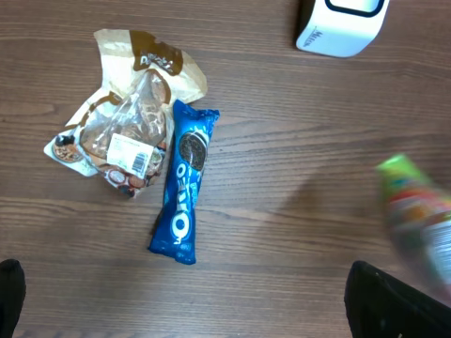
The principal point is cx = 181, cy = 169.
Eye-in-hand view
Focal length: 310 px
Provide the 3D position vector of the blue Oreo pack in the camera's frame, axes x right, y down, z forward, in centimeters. (-0.8, 8.2, 36.0)
